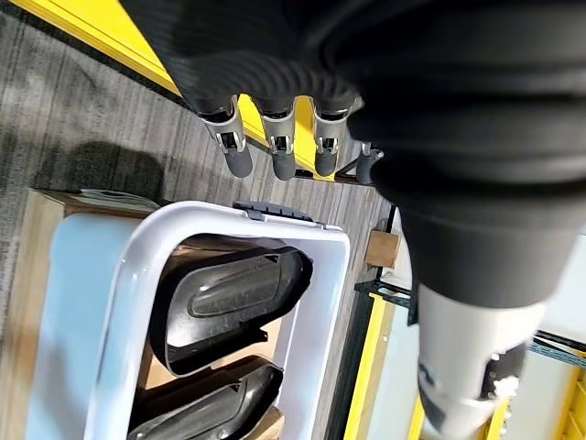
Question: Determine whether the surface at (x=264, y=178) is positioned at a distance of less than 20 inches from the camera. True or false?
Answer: False.

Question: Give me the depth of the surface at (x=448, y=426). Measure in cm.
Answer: 8.2 centimeters.

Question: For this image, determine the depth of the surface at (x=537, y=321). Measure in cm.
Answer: 6.5 centimeters.

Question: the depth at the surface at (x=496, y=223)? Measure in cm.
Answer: 5.1 centimeters.

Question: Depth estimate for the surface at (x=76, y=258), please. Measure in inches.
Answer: 13.9 inches.

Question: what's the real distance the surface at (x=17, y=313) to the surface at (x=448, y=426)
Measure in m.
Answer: 0.657 meters.

